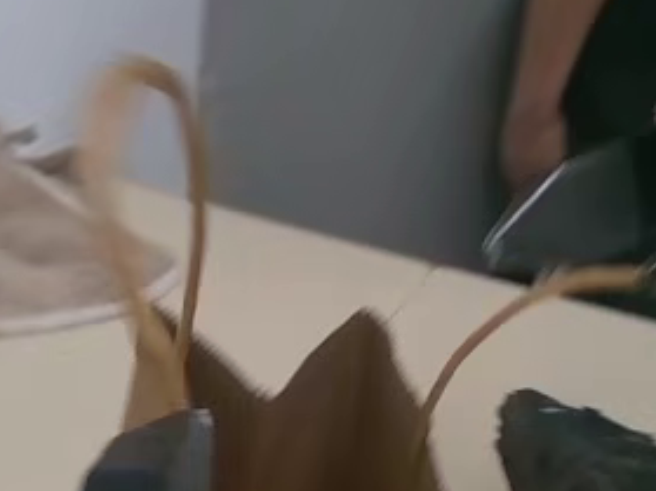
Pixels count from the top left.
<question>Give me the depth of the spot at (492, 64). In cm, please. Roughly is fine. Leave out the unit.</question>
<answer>98</answer>
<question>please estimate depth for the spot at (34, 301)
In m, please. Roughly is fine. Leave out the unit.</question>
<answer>0.56</answer>
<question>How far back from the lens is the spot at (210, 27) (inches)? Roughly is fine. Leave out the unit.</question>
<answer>40</answer>
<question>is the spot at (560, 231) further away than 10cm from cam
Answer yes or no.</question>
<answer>Yes.</answer>
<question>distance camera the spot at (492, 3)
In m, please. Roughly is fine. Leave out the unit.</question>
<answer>0.96</answer>
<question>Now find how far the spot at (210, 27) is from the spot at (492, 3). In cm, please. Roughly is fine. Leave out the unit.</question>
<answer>29</answer>
